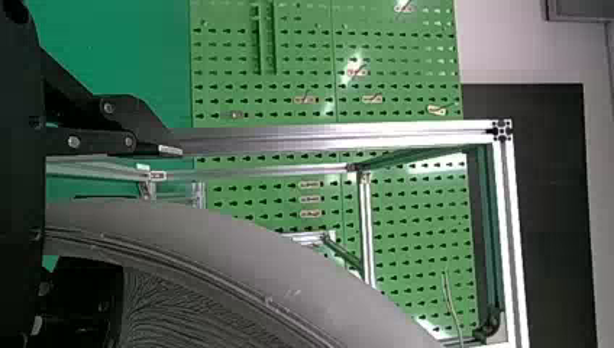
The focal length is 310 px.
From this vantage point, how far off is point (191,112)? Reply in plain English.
Maybe 1046 millimeters.

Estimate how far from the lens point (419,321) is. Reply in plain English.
That's 1091 millimeters.

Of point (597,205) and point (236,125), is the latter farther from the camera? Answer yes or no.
No.

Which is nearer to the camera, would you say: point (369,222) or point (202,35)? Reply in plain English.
The nearer one is point (369,222).

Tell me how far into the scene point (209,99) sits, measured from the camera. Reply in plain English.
Point (209,99) sits about 1063 millimeters away.

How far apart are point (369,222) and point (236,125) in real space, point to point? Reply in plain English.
Around 623 millimeters.

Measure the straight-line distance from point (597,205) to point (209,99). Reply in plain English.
~1651 millimeters

